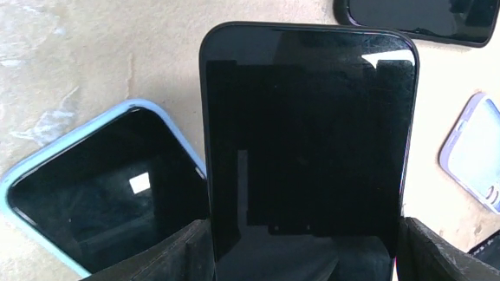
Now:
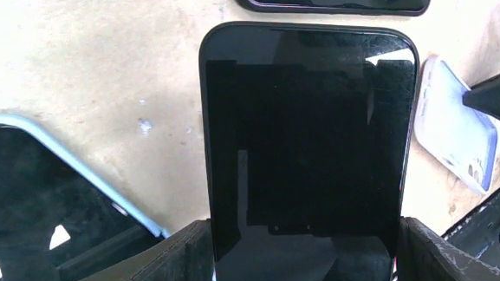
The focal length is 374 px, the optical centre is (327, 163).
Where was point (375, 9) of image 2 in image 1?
[444, 38]
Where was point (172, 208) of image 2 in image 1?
hidden
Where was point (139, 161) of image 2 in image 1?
hidden
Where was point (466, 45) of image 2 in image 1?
out of view
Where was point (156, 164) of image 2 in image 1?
hidden
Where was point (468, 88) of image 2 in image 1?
out of view
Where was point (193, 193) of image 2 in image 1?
hidden
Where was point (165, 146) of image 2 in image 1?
hidden
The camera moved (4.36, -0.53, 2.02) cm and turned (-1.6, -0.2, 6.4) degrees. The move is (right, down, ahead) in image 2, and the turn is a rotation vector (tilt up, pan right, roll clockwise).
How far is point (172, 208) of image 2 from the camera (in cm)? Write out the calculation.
In image 1: hidden, so can't triangulate
Depth by eye ≈ 21.0 cm
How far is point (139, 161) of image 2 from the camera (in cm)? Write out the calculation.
In image 1: hidden, so can't triangulate
Depth by eye ≈ 19.1 cm
